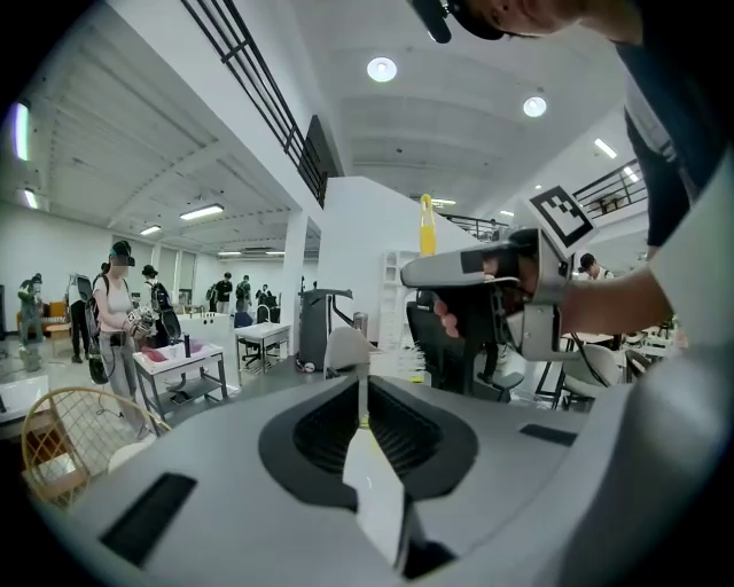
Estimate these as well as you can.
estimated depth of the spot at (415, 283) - 163 millimetres
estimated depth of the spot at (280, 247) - 5275 millimetres
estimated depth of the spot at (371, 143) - 4689 millimetres
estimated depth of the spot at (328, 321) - 2088 millimetres
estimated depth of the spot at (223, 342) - 3430 millimetres
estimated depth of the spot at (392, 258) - 3215 millimetres
